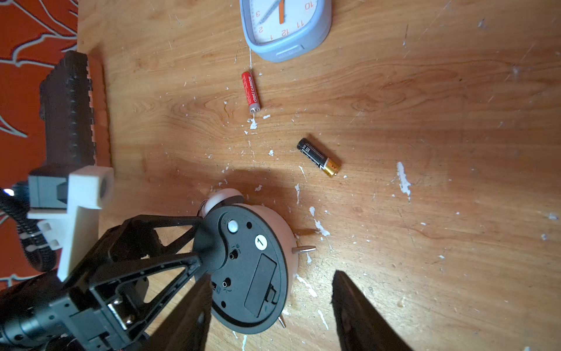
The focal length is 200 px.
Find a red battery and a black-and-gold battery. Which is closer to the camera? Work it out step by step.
Red battery: pixel (254, 105), depth ~ 24.0 cm
Black-and-gold battery: pixel (328, 166), depth ~ 19.6 cm
Depths: 19.6 < 24.0
Closer to the camera: black-and-gold battery
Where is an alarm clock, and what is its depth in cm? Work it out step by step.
Position in the image: (287, 27)
Edge pixels: (243, 31), (328, 31)
Apparent size = 328 - 243 = 85 px
True size ~ 9.0 cm
Distance = focal length * true size / apparent size = 200 * 9.0 / 85 = 21.2 cm
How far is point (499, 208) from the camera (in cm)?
15.0
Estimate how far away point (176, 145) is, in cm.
32.3
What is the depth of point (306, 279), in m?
0.219
